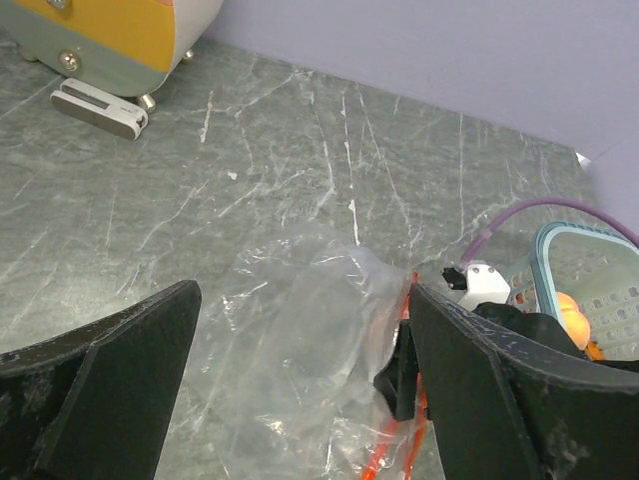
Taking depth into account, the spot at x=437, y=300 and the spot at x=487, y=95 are 0.770 m apart.
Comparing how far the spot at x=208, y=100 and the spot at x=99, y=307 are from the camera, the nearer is the spot at x=99, y=307.
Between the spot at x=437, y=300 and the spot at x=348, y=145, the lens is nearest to the spot at x=437, y=300.
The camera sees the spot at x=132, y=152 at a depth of 0.495 m.
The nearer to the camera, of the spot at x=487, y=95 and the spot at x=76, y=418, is the spot at x=76, y=418.
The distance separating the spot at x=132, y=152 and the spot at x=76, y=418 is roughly 0.480 m.
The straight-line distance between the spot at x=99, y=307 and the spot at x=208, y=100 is 0.338 m.
